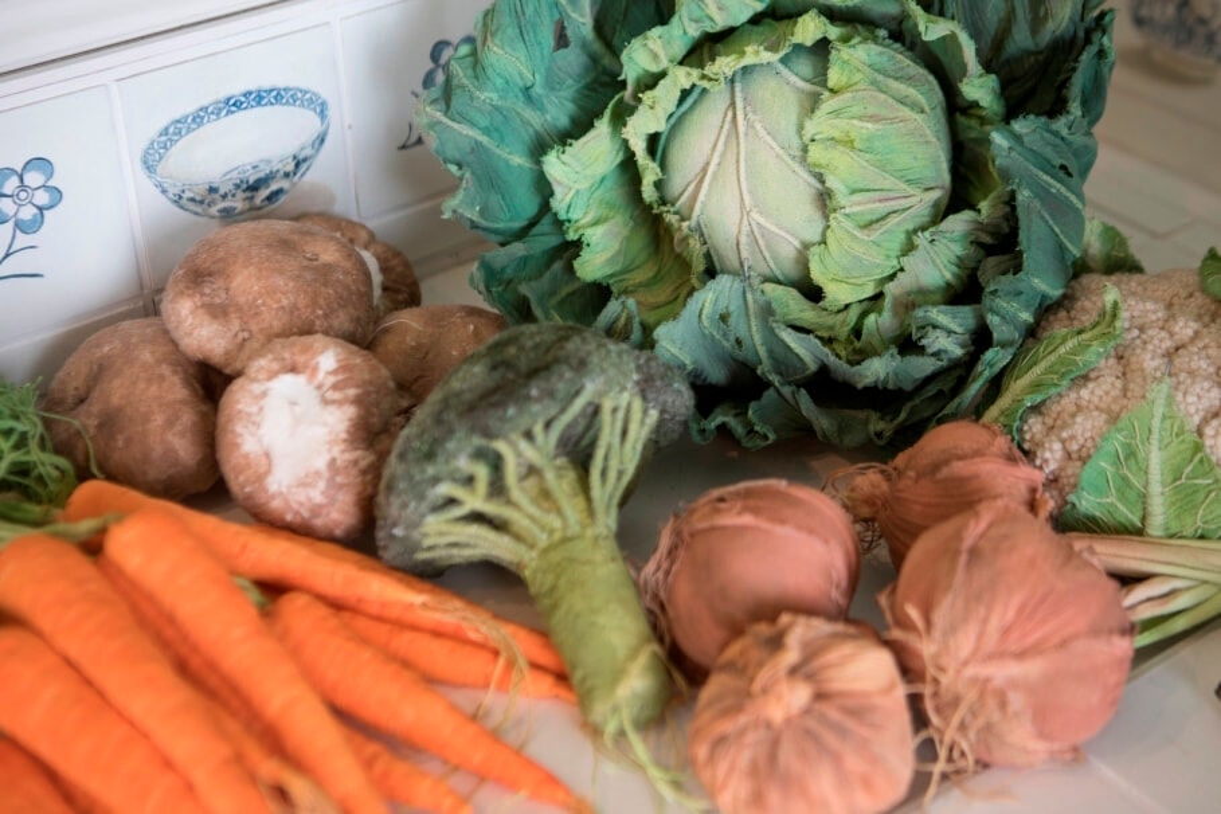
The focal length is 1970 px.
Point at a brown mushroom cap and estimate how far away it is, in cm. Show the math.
Pixel: (266, 290)
Endpoints: (161, 306), (368, 274)
Apparent size = sqrt((368 - 161)^2 + (306 - 274)^2) = 209 px
True size: about 7.2 cm
Distance from the camera = focal length * true size / apparent size = 1970 * 7.2 / 209 = 67.9 cm
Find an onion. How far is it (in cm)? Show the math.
Pixel: (1008, 638)
Endpoints: (951, 520), (1064, 759)
Apparent size = sqrt((1064 - 951)^2 + (759 - 520)^2) = 264 px
True size: about 7.4 cm
Distance from the camera = focal length * true size / apparent size = 1970 * 7.4 / 264 = 55.2 cm
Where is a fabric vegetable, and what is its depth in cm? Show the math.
Pixel: (546, 493)
Endpoints: (497, 336), (618, 731)
Apparent size = sqrt((618 - 497)^2 + (731 - 336)^2) = 413 px
True size: about 12.8 cm
Distance from the camera = focal length * true size / apparent size = 1970 * 12.8 / 413 = 61.1 cm
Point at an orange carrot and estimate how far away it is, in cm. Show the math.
Pixel: (325, 572)
Endpoints: (75, 492), (563, 665)
Apparent size = sqrt((563 - 75)^2 + (665 - 492)^2) = 518 px
True size: about 16.3 cm
Distance from the camera = focal length * true size / apparent size = 1970 * 16.3 / 518 = 62.0 cm
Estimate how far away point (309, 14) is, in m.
0.709
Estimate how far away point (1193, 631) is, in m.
0.620
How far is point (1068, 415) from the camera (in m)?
0.646
